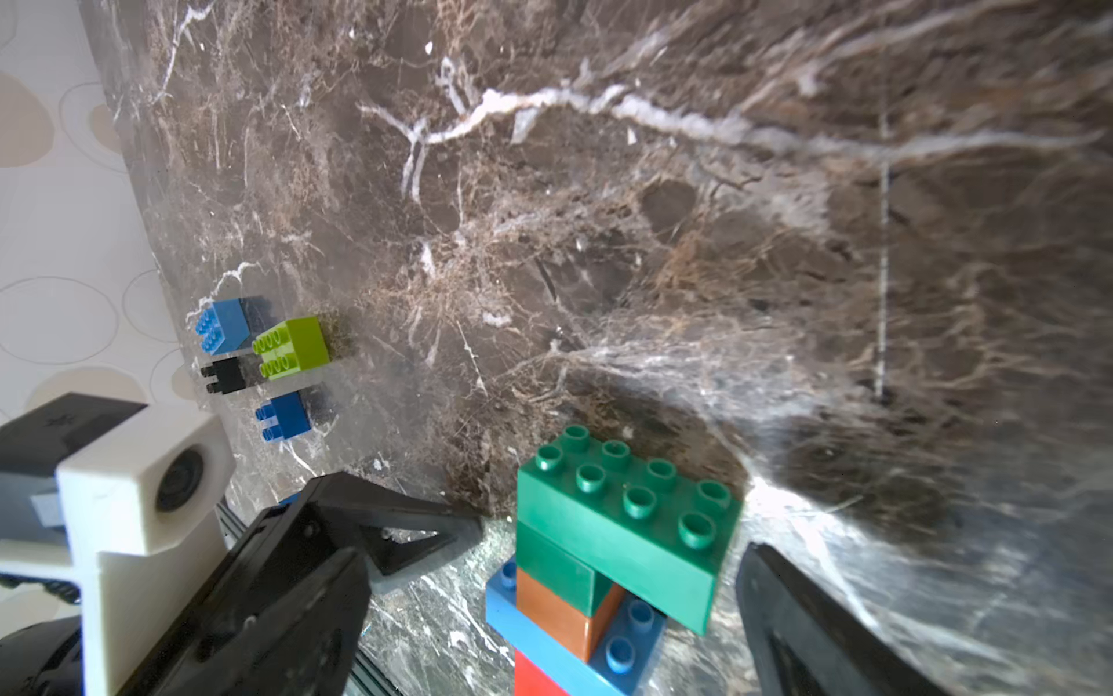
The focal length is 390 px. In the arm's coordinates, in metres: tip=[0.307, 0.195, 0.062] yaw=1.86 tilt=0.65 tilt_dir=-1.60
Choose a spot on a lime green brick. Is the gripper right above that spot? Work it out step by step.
Lime green brick: pixel (647, 523)
Spot straight below the gripper: (601, 518)
Offset right in the picture: about 0.012 m
Offset up in the picture: about 0.001 m
Picture right, in the arm's axes = (cos(yaw), sin(yaw)) = (cos(1.86), sin(1.86)) = (-0.285, 0.958)
Picture up, in the arm's axes = (-sin(yaw), cos(yaw)) = (-0.958, -0.285)
Move = offset right * picture right + offset up * picture up = 0.012 * (-0.285, 0.958) + 0.001 * (-0.958, -0.285) = (-0.004, 0.011) m
Target = tip + move = (0.307, 0.195) + (-0.004, 0.011) = (0.303, 0.206) m
Length of the move = sqrt((-0.004)^2 + 0.011^2) = 0.012 m
Lined up (within 0.02 m)? 0.012 < 0.02, so yes
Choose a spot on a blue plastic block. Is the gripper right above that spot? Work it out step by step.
Blue plastic block: pixel (620, 665)
Spot straight below the gripper: (601, 518)
Offset right in the picture: about 0.006 m
Offset up in the picture: about -0.052 m
Picture right, in the arm's axes = (cos(yaw), sin(yaw)) = (cos(1.86), sin(1.86)) = (-0.285, 0.958)
Picture up, in the arm's axes = (-sin(yaw), cos(yaw)) = (-0.958, -0.285)
Move = offset right * picture right + offset up * picture up = 0.006 * (-0.285, 0.958) + (-0.052) * (-0.958, -0.285) = (0.048, 0.021) m
Target = tip + move = (0.307, 0.195) + (0.048, 0.021) = (0.355, 0.216) m
Length of the move = sqrt(0.048^2 + 0.021^2) = 0.052 m
Lined up (within 0.02 m)? 0.052 >= 0.02, so no
